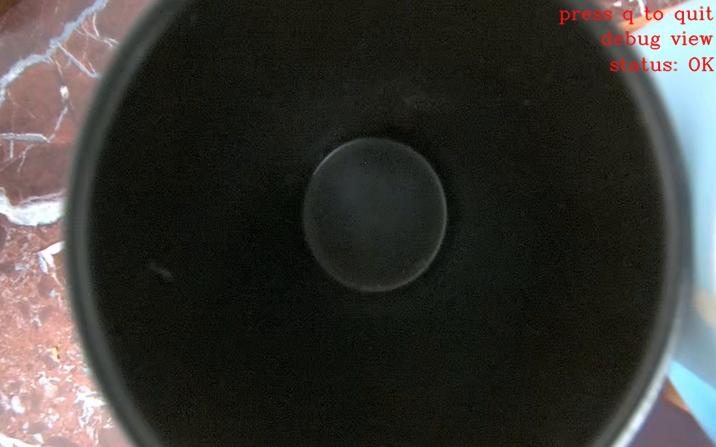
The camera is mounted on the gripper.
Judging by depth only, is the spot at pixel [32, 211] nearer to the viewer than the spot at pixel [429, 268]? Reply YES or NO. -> NO
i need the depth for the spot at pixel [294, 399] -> Roughly 77 mm
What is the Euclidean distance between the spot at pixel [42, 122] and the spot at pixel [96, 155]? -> Roughly 152 mm
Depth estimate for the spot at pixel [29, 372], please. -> Roughly 185 mm
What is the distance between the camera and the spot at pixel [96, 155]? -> Roughly 52 mm
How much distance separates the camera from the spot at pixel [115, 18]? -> Roughly 153 mm
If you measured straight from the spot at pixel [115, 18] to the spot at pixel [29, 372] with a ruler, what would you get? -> Roughly 163 mm
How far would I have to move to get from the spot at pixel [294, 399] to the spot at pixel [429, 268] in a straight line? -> Roughly 81 mm
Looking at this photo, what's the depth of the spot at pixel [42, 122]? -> Roughly 163 mm
